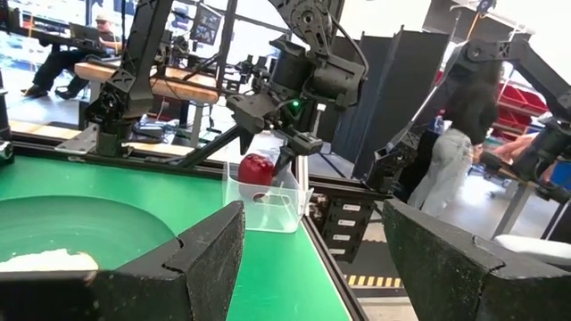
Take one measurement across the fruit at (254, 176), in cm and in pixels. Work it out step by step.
Actual span ≈ 6.2 cm
Edge pixels: (237, 176), (272, 176)
Span in pixels = 272 - 237 = 35 px
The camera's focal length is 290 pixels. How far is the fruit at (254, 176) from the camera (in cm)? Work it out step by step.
Distance from the camera = focal length * actual span / span in pixels = 290 * 6.2 / 35 = 51.4 cm
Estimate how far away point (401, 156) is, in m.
0.676
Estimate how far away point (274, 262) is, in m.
0.396
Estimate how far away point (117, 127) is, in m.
0.528
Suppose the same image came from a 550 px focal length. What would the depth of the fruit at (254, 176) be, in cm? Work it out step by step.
Distance from the camera = focal length * actual span / span in pixels = 550 * 6.2 / 35 = 97.4 cm
